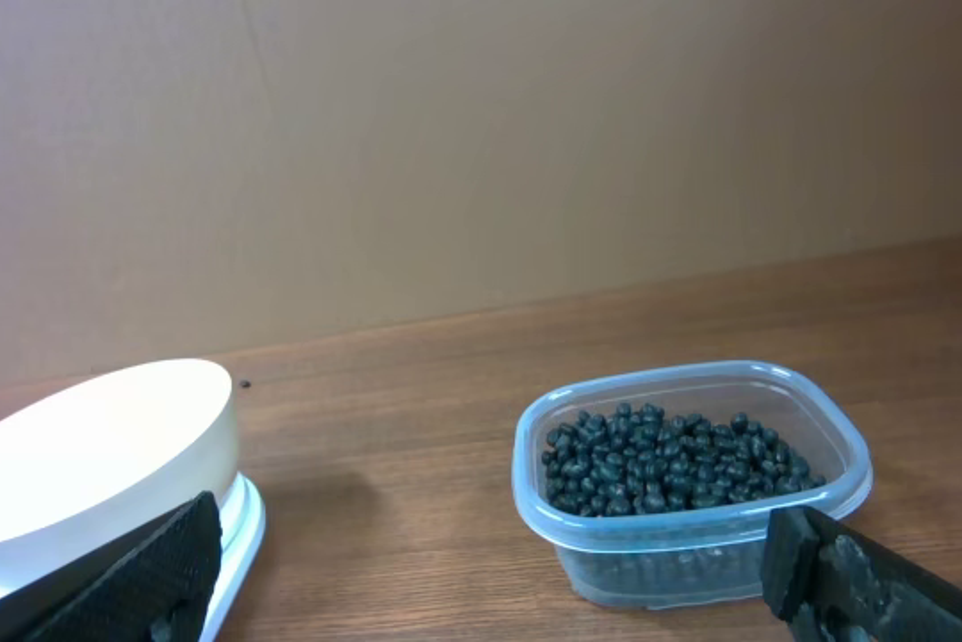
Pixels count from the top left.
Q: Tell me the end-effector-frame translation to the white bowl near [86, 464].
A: 28.5 cm to the left / 18.0 cm down / 24.0 cm forward
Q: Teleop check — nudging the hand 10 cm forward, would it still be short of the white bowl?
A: yep
